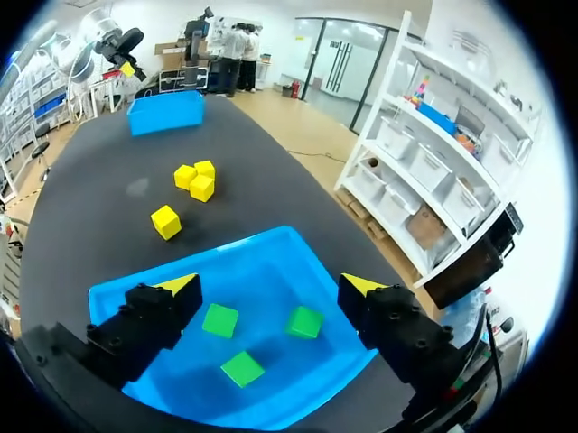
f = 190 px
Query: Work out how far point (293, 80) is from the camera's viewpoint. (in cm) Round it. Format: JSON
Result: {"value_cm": 294}
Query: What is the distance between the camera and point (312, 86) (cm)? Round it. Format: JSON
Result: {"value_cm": 282}
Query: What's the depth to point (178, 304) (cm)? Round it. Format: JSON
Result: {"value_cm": 7}
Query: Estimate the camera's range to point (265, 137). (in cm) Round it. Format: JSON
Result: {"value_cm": 49}
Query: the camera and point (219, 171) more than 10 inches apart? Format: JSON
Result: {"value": true}
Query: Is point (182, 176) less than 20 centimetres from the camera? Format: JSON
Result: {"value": false}
